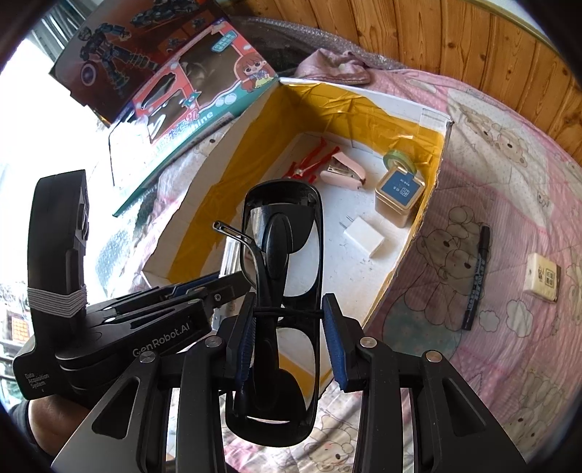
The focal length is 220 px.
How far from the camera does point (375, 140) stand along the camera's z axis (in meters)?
0.27

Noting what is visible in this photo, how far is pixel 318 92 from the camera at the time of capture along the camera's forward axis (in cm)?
23.7

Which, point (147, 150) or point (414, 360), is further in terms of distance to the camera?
point (147, 150)

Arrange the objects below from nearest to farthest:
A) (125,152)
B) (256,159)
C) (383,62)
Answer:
(256,159) → (383,62) → (125,152)

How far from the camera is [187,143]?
1.233 feet

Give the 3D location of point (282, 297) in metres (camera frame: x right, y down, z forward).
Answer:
(-0.003, 0.029, 0.113)

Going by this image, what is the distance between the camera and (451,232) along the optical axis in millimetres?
235

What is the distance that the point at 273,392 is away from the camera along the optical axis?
0.09 metres

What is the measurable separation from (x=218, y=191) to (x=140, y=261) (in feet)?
0.82

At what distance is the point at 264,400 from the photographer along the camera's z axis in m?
0.09

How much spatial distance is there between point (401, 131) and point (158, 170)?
1.447ft

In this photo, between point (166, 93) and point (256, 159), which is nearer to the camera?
point (256, 159)

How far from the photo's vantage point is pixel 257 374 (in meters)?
0.10

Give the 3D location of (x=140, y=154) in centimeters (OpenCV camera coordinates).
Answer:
(-33.9, -19.9, 40.6)

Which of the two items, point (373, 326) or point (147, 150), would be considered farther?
point (147, 150)

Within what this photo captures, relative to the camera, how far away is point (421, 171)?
0.820 feet

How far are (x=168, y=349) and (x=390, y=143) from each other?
31.0 cm

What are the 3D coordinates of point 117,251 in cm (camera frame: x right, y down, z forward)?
(-41.4, 2.5, 42.9)

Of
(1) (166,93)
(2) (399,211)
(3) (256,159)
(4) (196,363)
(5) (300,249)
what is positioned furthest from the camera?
(1) (166,93)

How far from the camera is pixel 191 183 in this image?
234 millimetres

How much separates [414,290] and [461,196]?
152mm

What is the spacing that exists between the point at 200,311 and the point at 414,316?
0.769ft

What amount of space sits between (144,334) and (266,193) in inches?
3.90
